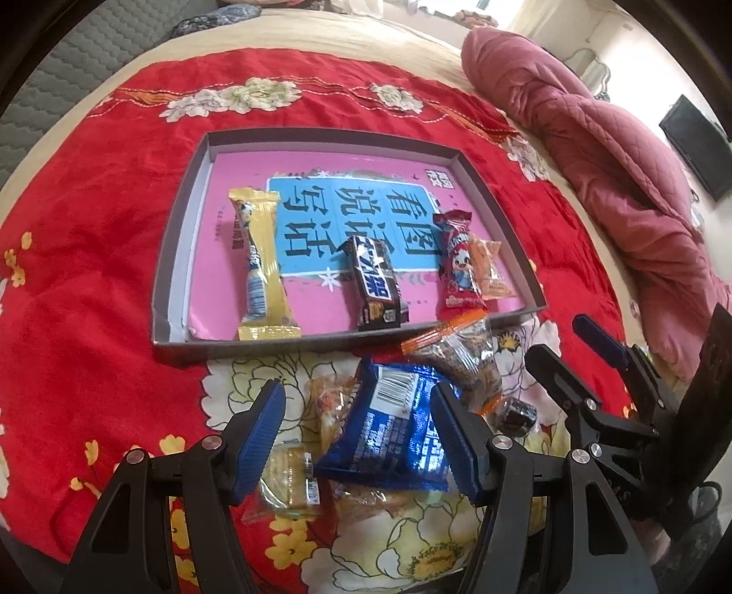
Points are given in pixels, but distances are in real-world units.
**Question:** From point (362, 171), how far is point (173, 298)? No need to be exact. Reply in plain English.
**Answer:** 0.22 meters

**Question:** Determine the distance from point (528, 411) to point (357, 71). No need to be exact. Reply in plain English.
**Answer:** Straight line: 0.59 meters.

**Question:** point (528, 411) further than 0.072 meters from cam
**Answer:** Yes

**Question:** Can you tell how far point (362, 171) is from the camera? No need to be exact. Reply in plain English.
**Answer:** That's 0.27 meters.

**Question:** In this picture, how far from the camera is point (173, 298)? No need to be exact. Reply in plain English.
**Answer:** About 0.16 meters from the camera.

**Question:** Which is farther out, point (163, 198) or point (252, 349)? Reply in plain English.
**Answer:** That's point (163, 198).

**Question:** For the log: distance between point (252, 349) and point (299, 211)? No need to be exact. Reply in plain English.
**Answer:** Looks like 0.13 meters.

